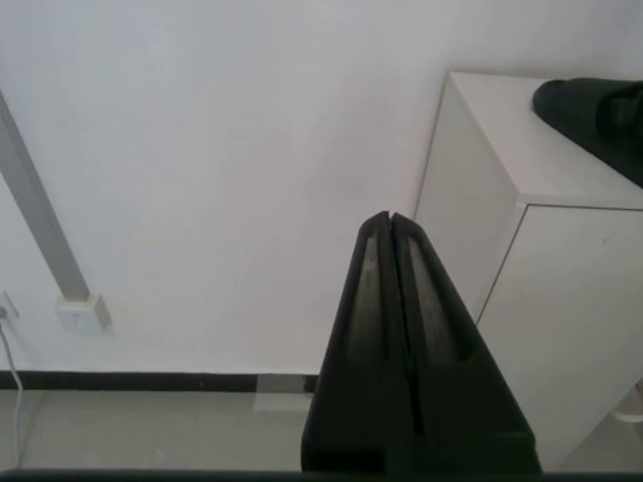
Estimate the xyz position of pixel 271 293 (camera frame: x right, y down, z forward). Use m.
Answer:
(-0.094, 0.101, 0.843)

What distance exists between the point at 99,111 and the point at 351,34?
1.159ft

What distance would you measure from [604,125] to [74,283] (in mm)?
840

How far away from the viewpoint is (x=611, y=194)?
13.21 inches

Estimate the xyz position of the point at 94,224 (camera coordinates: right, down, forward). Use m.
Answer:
(-0.365, -0.027, 0.737)

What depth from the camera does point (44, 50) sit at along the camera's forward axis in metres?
0.570

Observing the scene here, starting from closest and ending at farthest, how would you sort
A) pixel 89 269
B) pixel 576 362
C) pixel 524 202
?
pixel 524 202 < pixel 576 362 < pixel 89 269

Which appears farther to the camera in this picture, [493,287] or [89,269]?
[89,269]

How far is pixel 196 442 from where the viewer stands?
3.203ft

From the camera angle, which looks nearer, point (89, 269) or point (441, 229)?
point (441, 229)

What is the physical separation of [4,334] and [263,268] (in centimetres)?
56.3

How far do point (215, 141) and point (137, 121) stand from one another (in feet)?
0.343

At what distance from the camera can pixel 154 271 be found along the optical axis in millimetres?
806

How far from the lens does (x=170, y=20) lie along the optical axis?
0.544 meters

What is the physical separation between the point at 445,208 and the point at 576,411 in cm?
34.9

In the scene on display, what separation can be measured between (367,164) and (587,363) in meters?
0.397

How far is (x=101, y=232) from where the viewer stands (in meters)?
0.747

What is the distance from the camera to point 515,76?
0.555 meters

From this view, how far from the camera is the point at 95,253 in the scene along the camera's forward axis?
77.8cm

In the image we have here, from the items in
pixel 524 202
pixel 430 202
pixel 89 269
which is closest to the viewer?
pixel 524 202

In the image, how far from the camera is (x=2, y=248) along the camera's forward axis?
0.778 m

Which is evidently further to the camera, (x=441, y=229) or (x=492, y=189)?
(x=441, y=229)

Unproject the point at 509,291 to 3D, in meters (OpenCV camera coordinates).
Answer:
(0.176, 0.047, 0.397)
